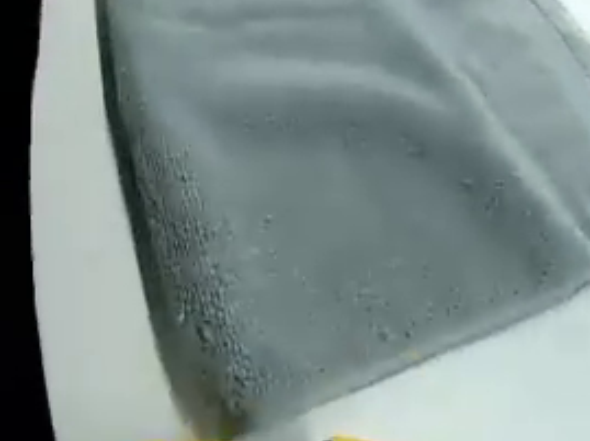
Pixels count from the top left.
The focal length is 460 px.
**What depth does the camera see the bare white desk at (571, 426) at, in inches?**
I'd say 5.8 inches.

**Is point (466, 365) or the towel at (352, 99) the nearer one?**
That would be point (466, 365).

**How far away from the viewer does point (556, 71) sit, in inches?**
About 10.3 inches.

